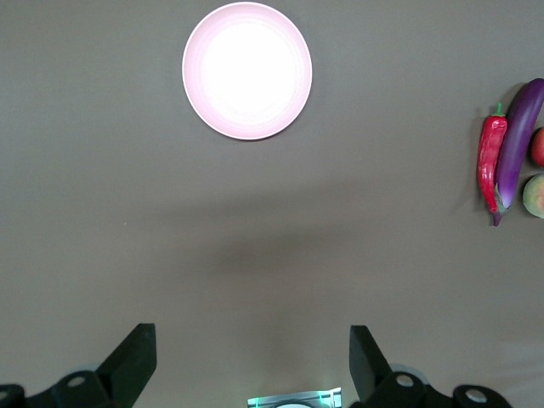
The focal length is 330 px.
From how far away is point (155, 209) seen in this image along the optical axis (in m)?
0.564

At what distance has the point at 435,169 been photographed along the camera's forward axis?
1.874ft

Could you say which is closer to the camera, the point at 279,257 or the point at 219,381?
the point at 279,257

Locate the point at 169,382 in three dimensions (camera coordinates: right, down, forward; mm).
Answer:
(-208, 346, 648)

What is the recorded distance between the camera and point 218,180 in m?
0.557

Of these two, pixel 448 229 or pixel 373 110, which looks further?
pixel 448 229

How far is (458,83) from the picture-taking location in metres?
0.538

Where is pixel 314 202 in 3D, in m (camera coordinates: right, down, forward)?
(0.068, -0.009, 0.574)

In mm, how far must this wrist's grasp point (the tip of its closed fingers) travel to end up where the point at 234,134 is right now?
408

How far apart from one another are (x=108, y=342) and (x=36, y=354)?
13.8 centimetres

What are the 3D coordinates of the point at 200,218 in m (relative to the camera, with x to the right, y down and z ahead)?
(-0.129, 0.019, 0.571)

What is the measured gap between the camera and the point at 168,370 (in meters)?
0.641

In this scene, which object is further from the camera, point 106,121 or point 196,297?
point 196,297

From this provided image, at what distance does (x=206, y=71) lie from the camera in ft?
1.668

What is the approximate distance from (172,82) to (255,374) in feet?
1.840

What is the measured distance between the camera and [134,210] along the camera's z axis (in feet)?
1.845

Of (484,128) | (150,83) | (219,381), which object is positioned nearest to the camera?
(150,83)

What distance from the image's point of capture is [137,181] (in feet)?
1.807

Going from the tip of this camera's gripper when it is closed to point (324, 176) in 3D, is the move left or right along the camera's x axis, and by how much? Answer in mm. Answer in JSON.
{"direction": "right", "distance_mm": 95}

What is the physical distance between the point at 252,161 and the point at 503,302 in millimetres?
559

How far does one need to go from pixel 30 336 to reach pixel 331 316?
56.6 centimetres

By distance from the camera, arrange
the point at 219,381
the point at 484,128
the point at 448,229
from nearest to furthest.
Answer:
1. the point at 484,128
2. the point at 448,229
3. the point at 219,381

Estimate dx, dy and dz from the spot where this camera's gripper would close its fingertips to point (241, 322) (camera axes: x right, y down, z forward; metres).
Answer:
(-0.052, 0.155, 0.459)

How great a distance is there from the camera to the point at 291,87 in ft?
1.702

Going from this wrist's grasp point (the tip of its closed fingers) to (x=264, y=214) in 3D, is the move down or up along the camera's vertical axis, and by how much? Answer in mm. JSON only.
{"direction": "up", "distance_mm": 50}

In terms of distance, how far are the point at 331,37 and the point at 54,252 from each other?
590 millimetres

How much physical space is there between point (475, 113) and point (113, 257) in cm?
67.2
